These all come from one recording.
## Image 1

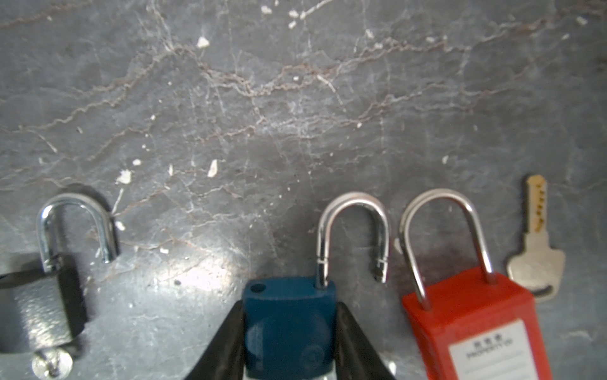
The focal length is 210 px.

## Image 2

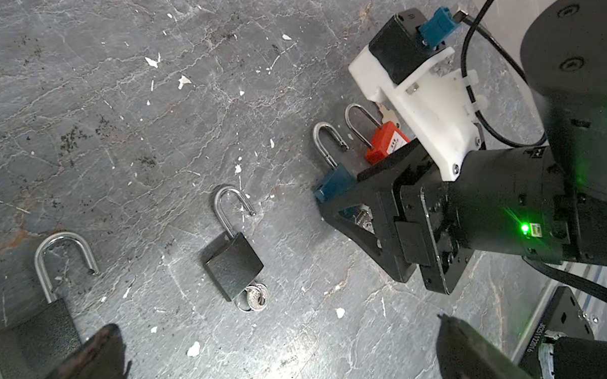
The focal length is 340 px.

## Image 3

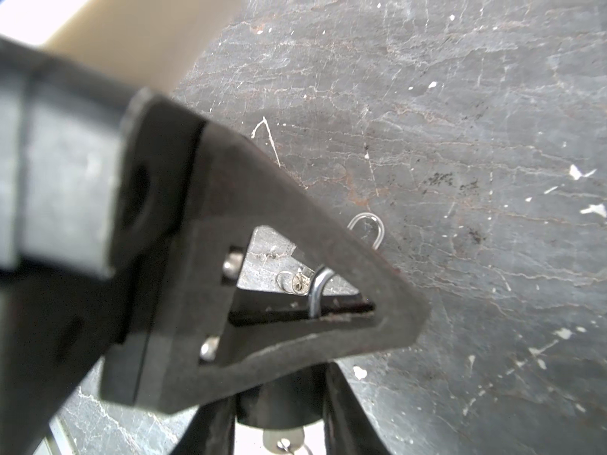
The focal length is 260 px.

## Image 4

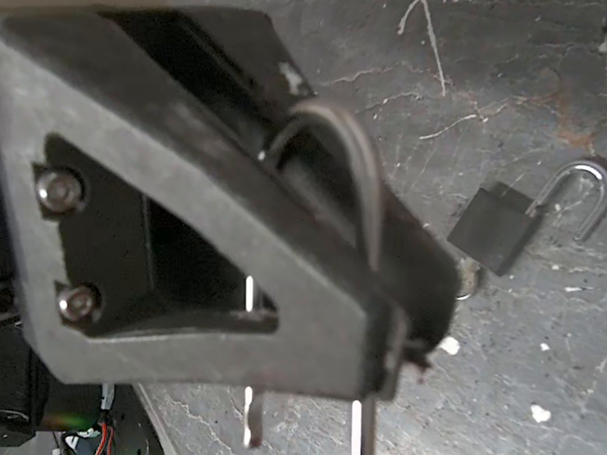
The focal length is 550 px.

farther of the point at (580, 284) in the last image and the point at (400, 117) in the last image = point at (400, 117) in the last image
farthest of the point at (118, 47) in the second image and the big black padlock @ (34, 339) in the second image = point at (118, 47) in the second image
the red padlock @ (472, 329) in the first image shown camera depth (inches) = 3
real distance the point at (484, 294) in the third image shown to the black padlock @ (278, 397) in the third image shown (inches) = 6
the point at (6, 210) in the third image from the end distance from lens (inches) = 7
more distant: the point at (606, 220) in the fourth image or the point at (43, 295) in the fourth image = point at (606, 220) in the fourth image
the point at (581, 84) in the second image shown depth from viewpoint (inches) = 4
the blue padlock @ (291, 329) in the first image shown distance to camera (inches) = 3
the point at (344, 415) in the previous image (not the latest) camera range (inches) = 3
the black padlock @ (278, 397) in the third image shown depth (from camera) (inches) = 3
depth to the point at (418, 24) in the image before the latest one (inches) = 10
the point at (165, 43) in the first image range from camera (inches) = 3
